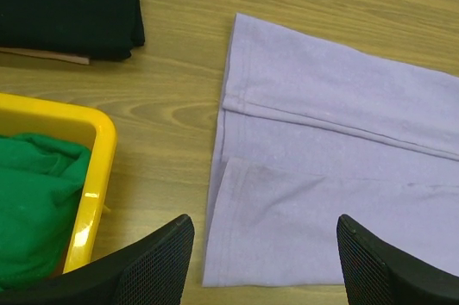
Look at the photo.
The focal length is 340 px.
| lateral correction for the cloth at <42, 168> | 14.6 centimeters to the left. |
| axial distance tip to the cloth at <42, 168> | 6.4 centimeters. |
